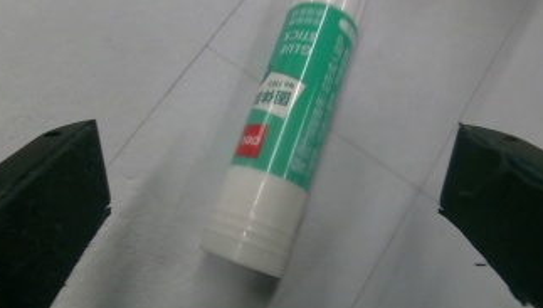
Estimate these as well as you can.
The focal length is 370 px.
**what is distance between pixel x=54, y=285 and pixel x=200, y=34
Give it in centimetres.**
9.9 cm

**Determine whether pixel x=508, y=179 is positioned farther from the camera than pixel x=63, y=54.**
no

**Find the glue stick and give the pixel.**
x=289, y=130

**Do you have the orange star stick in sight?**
no

